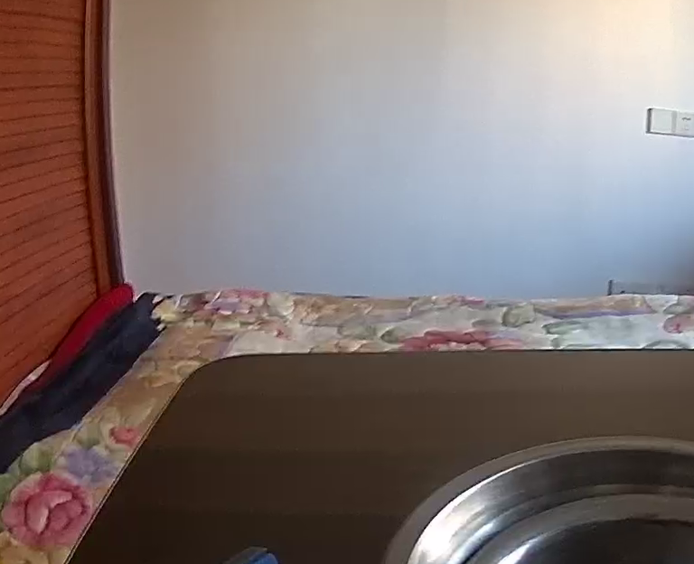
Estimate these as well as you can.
Give me the depth of the spot at <460, 408>. Measure in centimetres. -> 44cm
Quick one: depth of the floral-covered bed near <475, 320>? Measure in centimetres. -> 138cm
Give a pixel on the large bowl, and its distance along the optical axis in centimetres. -> <675, 466>, 22cm
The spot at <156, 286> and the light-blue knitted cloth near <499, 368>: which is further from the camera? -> No light-blue knitted cloth in view
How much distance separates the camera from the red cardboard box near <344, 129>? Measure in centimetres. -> No red cardboard box in view
